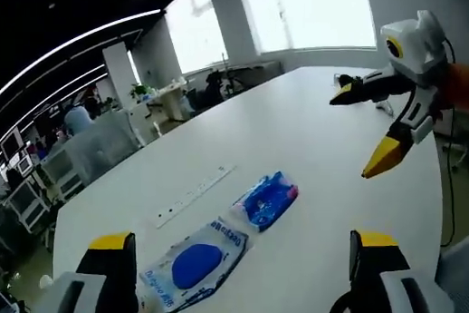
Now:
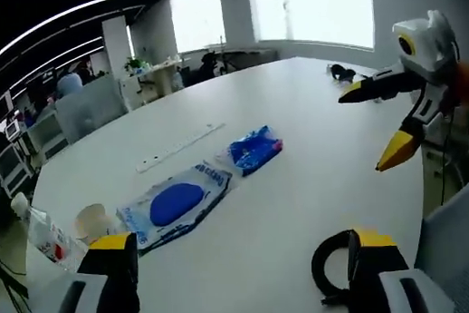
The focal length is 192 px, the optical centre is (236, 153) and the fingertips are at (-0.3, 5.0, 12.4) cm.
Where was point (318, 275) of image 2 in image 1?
out of view
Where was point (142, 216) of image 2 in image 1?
[165, 279]
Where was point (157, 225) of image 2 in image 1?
[181, 288]
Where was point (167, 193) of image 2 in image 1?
[186, 254]
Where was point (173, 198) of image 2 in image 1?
[193, 260]
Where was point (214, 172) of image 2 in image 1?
[230, 232]
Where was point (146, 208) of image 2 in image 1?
[168, 270]
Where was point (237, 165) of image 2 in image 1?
[253, 222]
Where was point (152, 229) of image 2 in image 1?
[177, 292]
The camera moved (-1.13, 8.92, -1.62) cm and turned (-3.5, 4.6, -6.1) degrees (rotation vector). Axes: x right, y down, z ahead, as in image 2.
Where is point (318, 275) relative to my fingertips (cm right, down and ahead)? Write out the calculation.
In image 1: out of view, so can't triangulate
Depth by eye ~ 19.5 cm
Right of the camera ~ 10.6 cm
Down from the camera ~ 15.6 cm
Offset = (right, down, depth) - fingertips = (10.6, 15.6, 19.5) - (-0.3, 5.0, 12.4) = (10.9, 10.6, 7.1) cm
Would the fingertips close on that exact spot? no
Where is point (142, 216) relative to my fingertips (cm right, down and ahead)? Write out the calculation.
In image 1: (165, 279)
Lens distortion: too large to triangulate
Depth by eye ~ 30.8 cm
Right of the camera ~ -17.1 cm
Down from the camera ~ 11.4 cm
Offset = (right, down, depth) - fingertips = (-17.1, 11.4, 30.8) - (-0.3, 5.0, 12.4) = (-16.8, 6.4, 18.4) cm
Would the fingertips close on that exact spot? no
